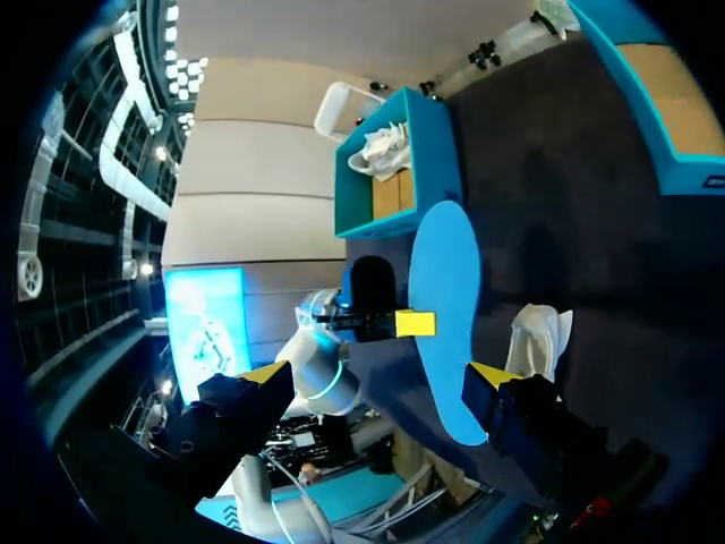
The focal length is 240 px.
Operator: Can you tell if the spot at pixel (421, 292) is more than 31 centimetres away from the camera?
Robot: No.
Operator: the depth at the spot at pixel (240, 324)?
Robot: Approx. 153 centimetres.
Operator: Roughly how far is the spot at pixel (421, 292) from the spot at pixel (194, 237) in the actual scene?
Robot: Approx. 196 centimetres.
Operator: Tell me if the spot at pixel (313, 196) is nearer to the camera than 410 centimetres.
Robot: Yes.
Operator: Determine whether the spot at pixel (214, 137) is positioned at a distance of less than 400 centimetres from the camera.
Robot: Yes.
